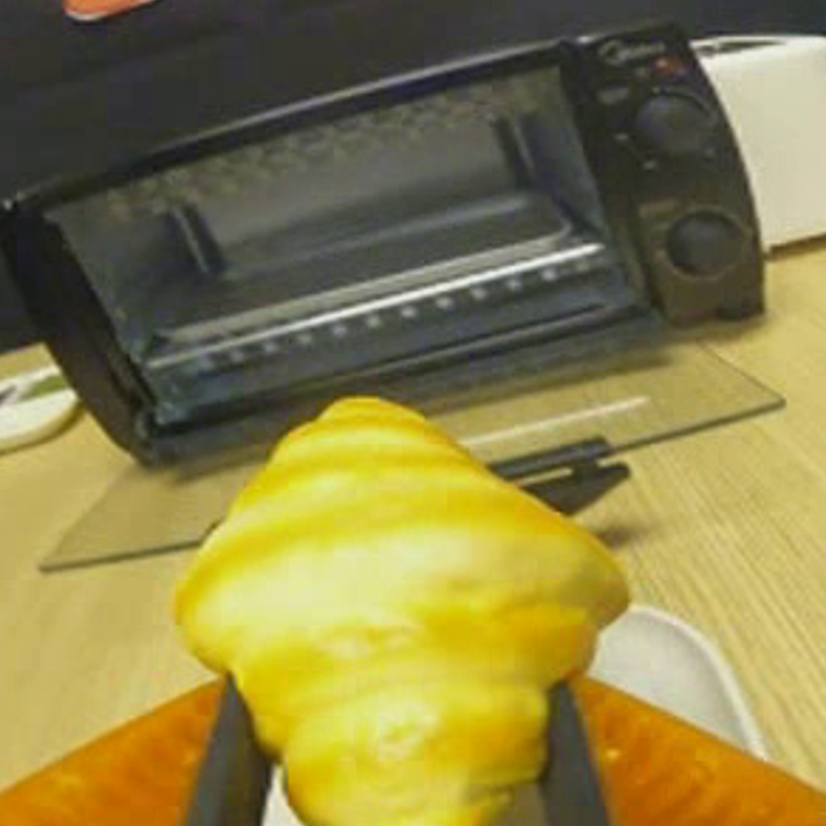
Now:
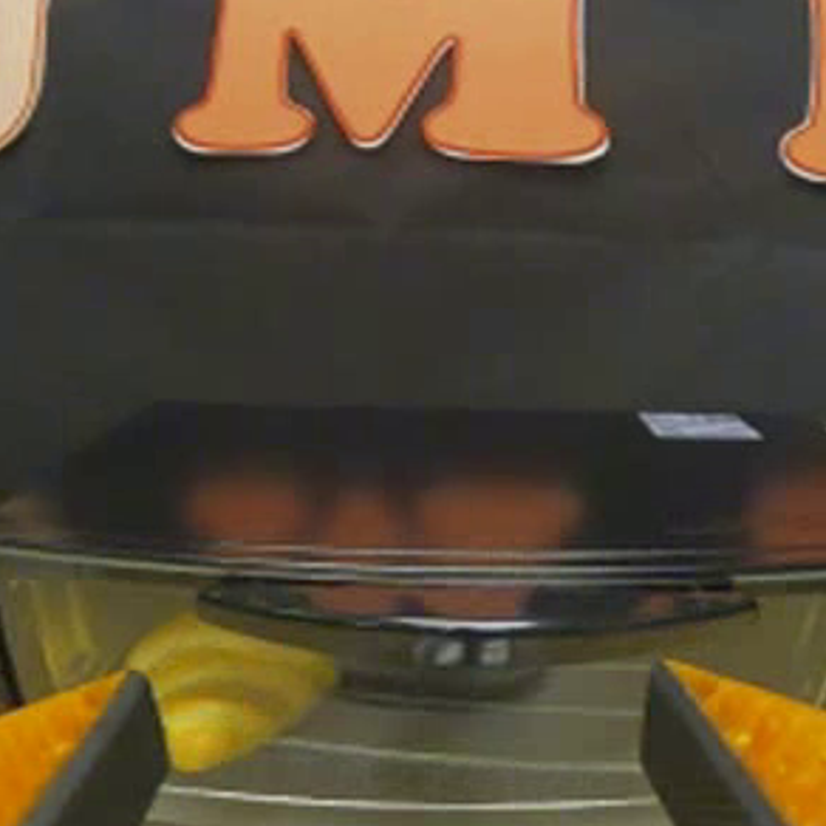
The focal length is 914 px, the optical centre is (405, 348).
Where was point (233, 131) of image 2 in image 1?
out of view
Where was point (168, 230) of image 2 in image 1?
[99, 80]
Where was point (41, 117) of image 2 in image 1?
out of view
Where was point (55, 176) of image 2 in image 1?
out of view
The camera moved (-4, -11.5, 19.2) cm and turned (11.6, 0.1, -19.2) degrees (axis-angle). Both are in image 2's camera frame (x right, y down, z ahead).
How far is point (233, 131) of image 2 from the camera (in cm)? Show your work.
Match in image 1: out of view, so can't triangulate
Depth by eye ≈ 74.5 cm
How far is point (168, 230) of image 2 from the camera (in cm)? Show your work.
Match in image 1: (99, 80)
Lens distortion: too large to triangulate
Depth by eye ≈ 76.2 cm
